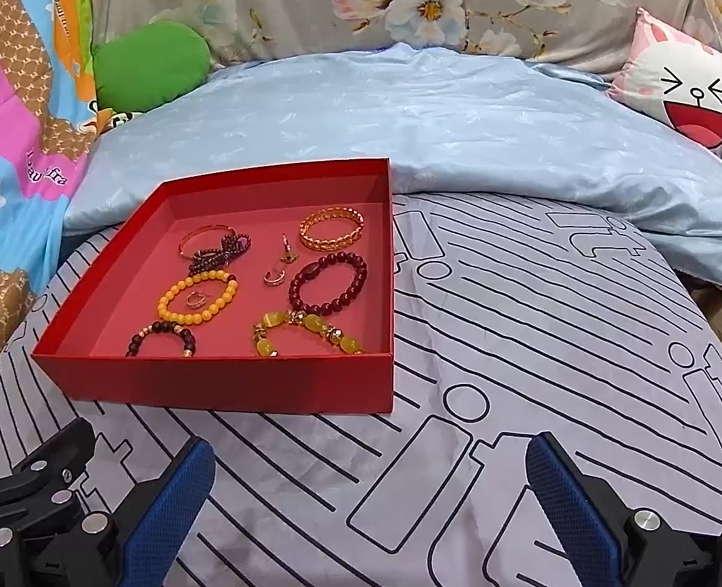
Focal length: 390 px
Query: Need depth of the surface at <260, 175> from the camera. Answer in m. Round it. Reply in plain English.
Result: About 0.36m.
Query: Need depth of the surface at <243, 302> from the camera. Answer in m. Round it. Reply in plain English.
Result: About 0.28m.
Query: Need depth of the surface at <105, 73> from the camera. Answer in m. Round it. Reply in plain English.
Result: About 0.69m.
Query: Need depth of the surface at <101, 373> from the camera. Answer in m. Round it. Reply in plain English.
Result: About 0.19m.
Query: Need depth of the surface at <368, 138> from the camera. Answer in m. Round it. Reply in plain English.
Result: About 0.44m.
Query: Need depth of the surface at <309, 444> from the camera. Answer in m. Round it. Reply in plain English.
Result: About 0.19m.
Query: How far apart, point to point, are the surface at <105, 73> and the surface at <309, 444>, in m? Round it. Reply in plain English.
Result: ~1.02m
